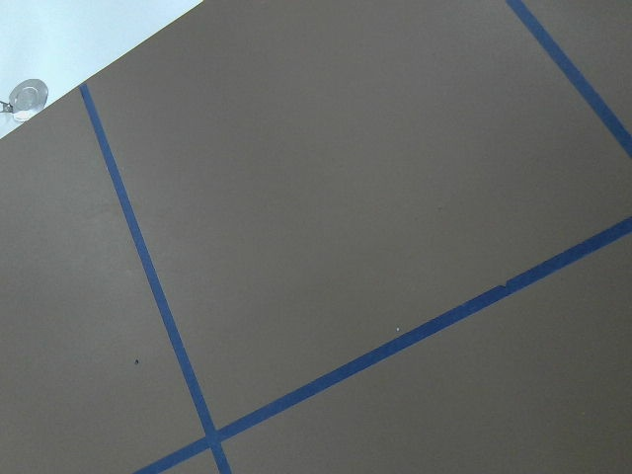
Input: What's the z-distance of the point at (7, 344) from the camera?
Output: Its depth is about 46.3cm.
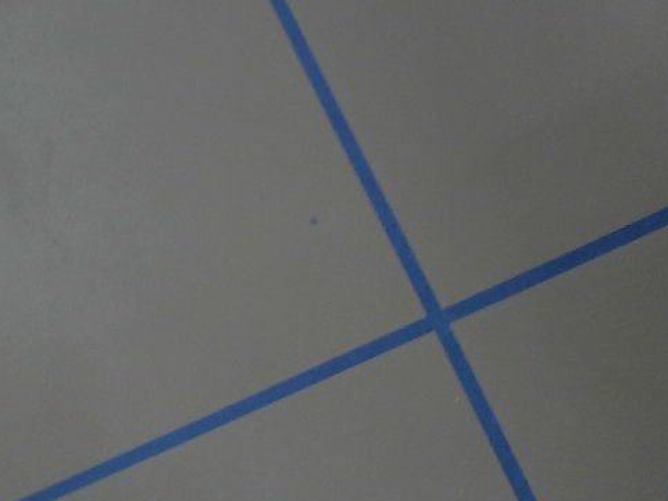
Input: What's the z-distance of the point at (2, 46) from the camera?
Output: Its depth is about 45.4cm.
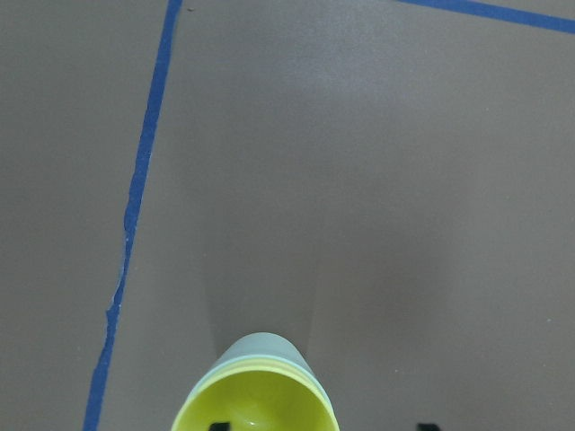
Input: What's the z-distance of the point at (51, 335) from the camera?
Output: Its depth is about 28.7cm.
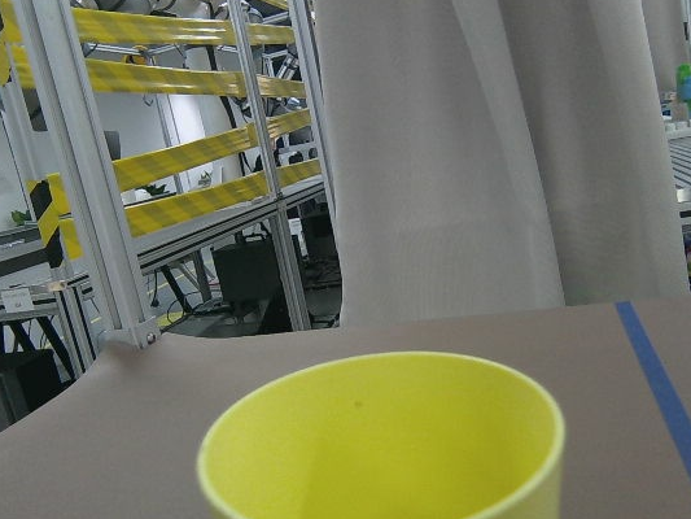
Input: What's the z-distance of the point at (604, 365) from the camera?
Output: Its depth is about 34.6cm.
